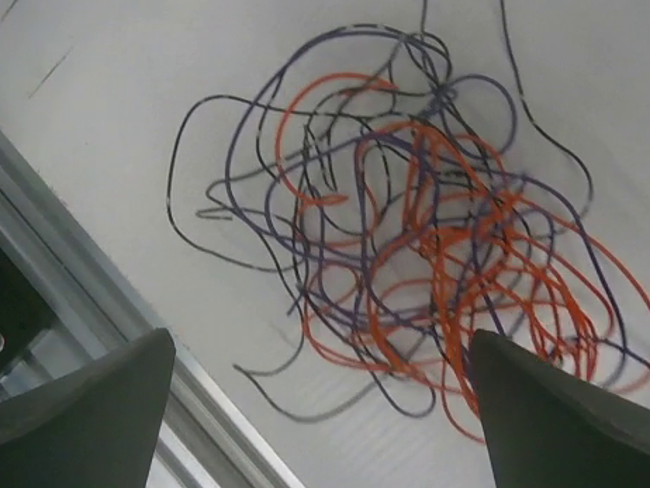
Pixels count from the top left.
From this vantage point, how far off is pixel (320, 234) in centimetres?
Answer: roughly 27.9 centimeters
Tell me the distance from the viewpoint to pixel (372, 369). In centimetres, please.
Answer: roughly 27.9 centimeters
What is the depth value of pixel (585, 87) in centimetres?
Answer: roughly 25.1 centimeters
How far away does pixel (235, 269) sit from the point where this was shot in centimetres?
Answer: roughly 28.9 centimeters
